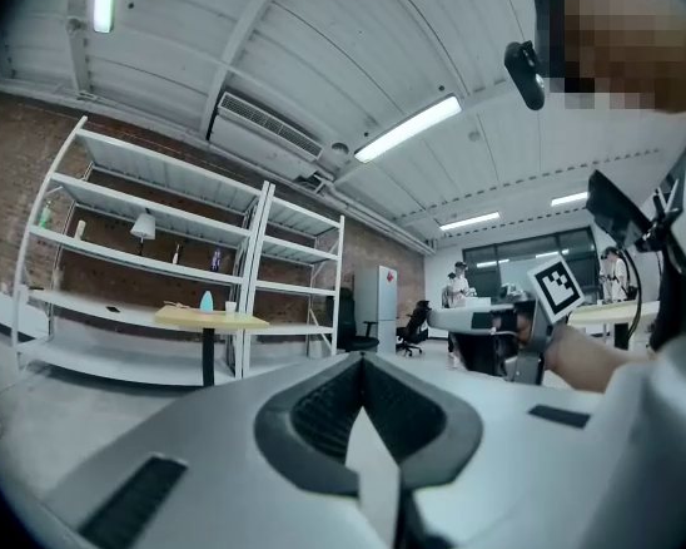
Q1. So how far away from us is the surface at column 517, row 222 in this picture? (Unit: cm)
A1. It's about 344cm away.

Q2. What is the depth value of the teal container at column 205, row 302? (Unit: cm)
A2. About 108cm from the camera.

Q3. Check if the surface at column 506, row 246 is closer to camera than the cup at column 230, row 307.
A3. No

